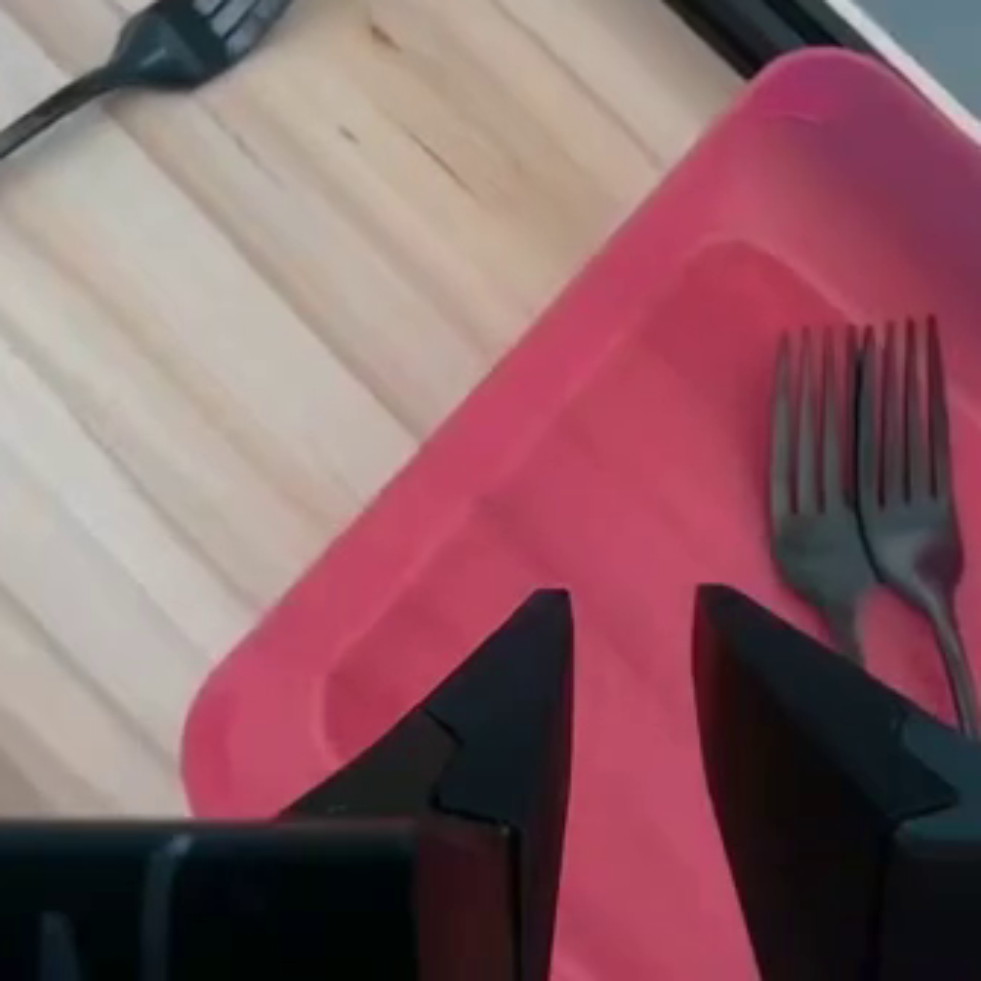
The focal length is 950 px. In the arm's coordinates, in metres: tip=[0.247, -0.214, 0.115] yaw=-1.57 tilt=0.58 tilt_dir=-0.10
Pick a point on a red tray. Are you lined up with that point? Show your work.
Red tray: pixel (502, 569)
Going straight down, the gripper lands at: (562, 650)
Gap right in the picture ~ -0.014 m
Gap up in the picture ~ 0.019 m
Picture right, in the arm's axes = (cos(yaw), sin(yaw)) = (cos(-1.57), sin(-1.57)) = (0.001, -1.000)
Picture up, in the arm's axes = (-sin(yaw), cos(yaw)) = (1.000, 0.001)
Move = gap right * picture right + gap up * picture up = -0.014 * (0.001, -1.000) + 0.019 * (1.000, 0.001) = (0.019, 0.014) m
Goal = tip + move = (0.247, -0.214) + (0.019, 0.014) = (0.266, -0.200) m
Length of the move = sqrt(0.019**2 + 0.014**2) = 0.024 m
Lined up (within 0.02 m)? 0.024 >= 0.02, so no
